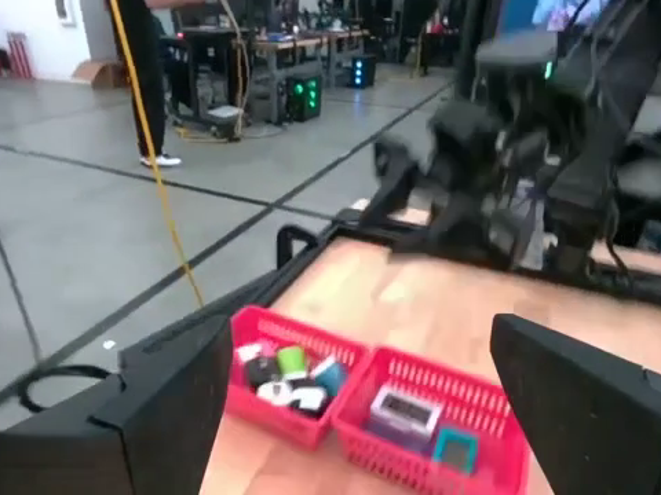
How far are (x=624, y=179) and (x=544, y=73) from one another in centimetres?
66.0

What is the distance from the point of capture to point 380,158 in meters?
0.474

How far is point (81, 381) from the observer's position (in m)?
1.489

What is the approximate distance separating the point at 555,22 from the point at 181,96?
413.9 cm

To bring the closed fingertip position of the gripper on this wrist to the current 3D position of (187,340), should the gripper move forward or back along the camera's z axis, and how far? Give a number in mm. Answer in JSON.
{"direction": "back", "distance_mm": 21}

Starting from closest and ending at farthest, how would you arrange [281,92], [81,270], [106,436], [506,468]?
1. [106,436]
2. [506,468]
3. [81,270]
4. [281,92]

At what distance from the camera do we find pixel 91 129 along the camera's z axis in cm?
428.5

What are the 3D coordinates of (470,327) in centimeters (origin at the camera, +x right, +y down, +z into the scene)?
(17.8, 10.3, 57.3)

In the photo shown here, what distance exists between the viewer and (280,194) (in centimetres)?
309.9

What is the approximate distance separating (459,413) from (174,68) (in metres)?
4.690

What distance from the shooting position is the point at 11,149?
378.9cm

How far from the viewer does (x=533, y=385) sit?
9.0cm

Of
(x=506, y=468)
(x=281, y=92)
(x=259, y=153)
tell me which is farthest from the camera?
(x=281, y=92)

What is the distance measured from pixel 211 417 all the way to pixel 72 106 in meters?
6.003

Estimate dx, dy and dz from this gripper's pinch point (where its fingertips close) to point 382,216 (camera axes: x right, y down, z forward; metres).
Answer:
(0.043, -0.050, 0.328)

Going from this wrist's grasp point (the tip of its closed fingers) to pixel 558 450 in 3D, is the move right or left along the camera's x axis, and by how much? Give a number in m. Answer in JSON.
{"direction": "right", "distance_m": 0.035}

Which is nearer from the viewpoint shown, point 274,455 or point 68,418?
point 68,418

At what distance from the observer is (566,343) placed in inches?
3.40

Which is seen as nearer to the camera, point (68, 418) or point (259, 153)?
point (68, 418)

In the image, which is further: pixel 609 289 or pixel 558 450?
pixel 609 289

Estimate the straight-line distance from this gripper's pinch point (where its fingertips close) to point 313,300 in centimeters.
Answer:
50.6

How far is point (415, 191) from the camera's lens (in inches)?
17.26

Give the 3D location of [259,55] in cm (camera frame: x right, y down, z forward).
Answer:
(-73.0, -196.4, 454.6)

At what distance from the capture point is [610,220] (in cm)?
62.4

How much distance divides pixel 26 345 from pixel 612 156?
1.979m

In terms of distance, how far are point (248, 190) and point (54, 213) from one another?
48.78 inches

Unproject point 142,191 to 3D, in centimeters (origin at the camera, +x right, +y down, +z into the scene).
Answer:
(-130.9, -38.8, 306.3)
